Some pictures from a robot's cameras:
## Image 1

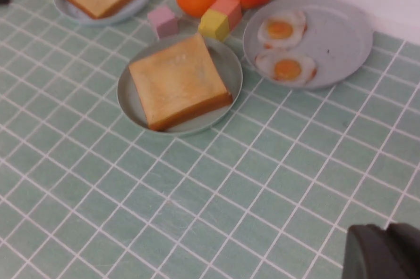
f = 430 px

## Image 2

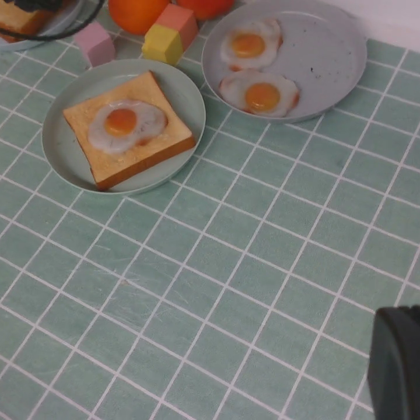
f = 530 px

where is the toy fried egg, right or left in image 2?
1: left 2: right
1
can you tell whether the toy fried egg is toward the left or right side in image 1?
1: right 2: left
1
